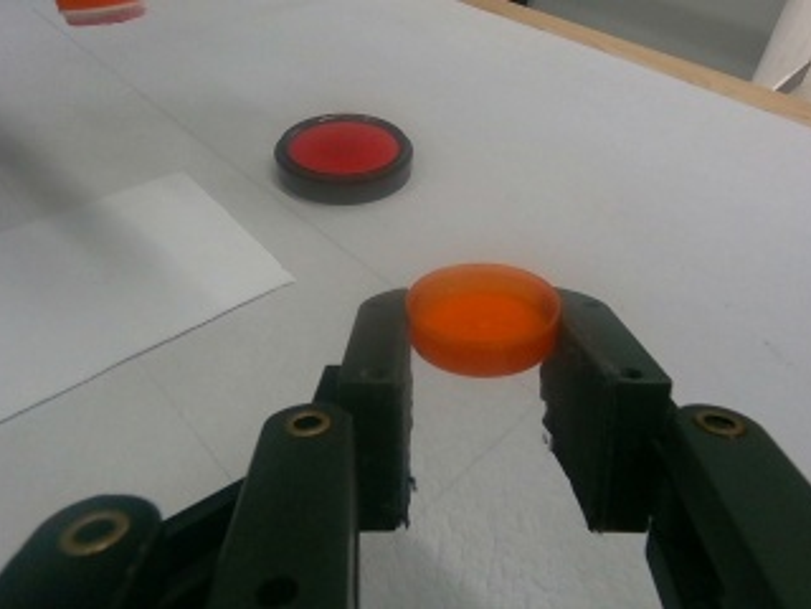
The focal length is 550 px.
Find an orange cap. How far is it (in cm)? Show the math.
Location: (482, 315)
Opposite edges: (409, 320), (561, 320)
Span in pixels = 561 - 409 = 152 px
Real span ≈ 2.3 cm
Depth = focal length · real span / span in pixels = 550 · 2.3 / 152 = 8.3 cm
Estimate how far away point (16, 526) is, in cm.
15.0
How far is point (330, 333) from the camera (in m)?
0.205
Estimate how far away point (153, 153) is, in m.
0.289
